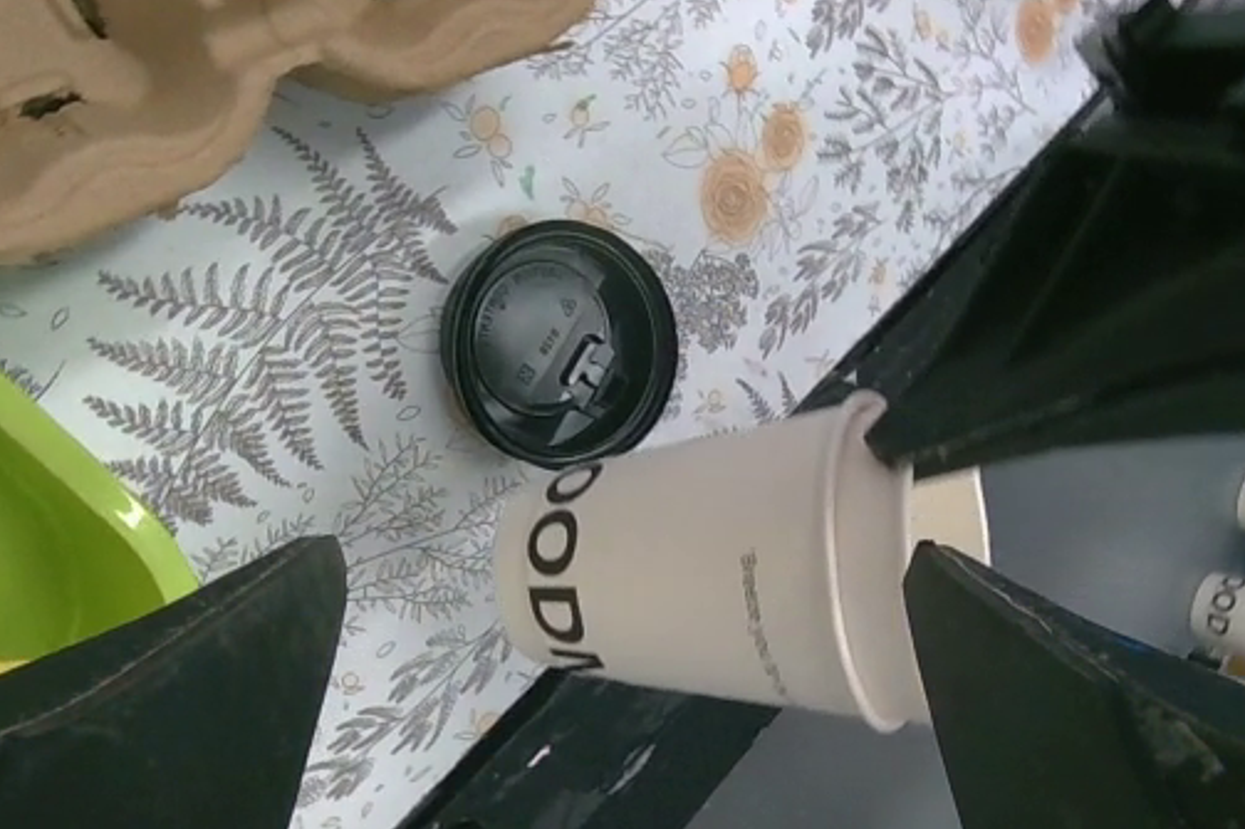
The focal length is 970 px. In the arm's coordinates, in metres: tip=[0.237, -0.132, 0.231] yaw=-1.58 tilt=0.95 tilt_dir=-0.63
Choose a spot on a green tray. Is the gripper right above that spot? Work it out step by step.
Green tray: at (45, 555)
Going straight down, the gripper lands at: (217, 420)
Error right in the image ≈ -0.054 m
Error up in the image ≈ -0.034 m
Image right, in the arm's axes = (cos(yaw), sin(yaw)) = (cos(-1.58), sin(-1.58)) = (-0.009, -1.000)
Image up, in the arm's axes = (-sin(yaw), cos(yaw)) = (1.000, -0.009)
Move = error right · image right + error up · image up = -0.054 · (-0.009, -1.000) + (-0.034) · (1.000, -0.009) = (-0.034, 0.054) m
Target = tip + move = (0.237, -0.132) + (-0.034, 0.054) = (0.203, -0.078) m
Distance to move = √((-0.034)² + 0.054²) = 0.064 m
Lined up (within 0.02 m)? 0.064 ≥ 0.02, so no
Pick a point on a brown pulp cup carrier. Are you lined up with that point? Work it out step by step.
Brown pulp cup carrier: at (90, 16)
Going straight down, the gripper lands at: (217, 420)
Error right in the image ≈ -0.035 m
Error up in the image ≈ 0.113 m
Image right, in the arm's axes = (cos(yaw), sin(yaw)) = (cos(-1.58), sin(-1.58)) = (-0.009, -1.000)
Image up, in the arm's axes = (-sin(yaw), cos(yaw)) = (1.000, -0.009)
Move = error right · image right + error up · image up = -0.035 · (-0.009, -1.000) + 0.113 · (1.000, -0.009) = (0.113, 0.034) m
Target = tip + move = (0.237, -0.132) + (0.113, 0.034) = (0.350, -0.098) m
Distance to move = √(0.113² + 0.034²) = 0.118 m
Lined up (within 0.02 m)? 0.118 ≥ 0.02, so no
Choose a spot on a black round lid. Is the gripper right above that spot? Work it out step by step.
Black round lid: at (558, 332)
Going straight down, the gripper lands at: (217, 420)
Error right in the image ≈ 0.122 m
Error up in the image ≈ 0.026 m
Image right, in the arm's axes = (cos(yaw), sin(yaw)) = (cos(-1.58), sin(-1.58)) = (-0.009, -1.000)
Image up, in the arm's axes = (-sin(yaw), cos(yaw)) = (1.000, -0.009)
Move = error right · image right + error up · image up = 0.122 · (-0.009, -1.000) + 0.026 · (1.000, -0.009) = (0.025, -0.122) m
Target = tip + move = (0.237, -0.132) + (0.025, -0.122) = (0.262, -0.254) m
Distance to move = √(0.025² + (-0.122)²) = 0.125 m
Lined up (within 0.02 m)? 0.125 ≥ 0.02, so no
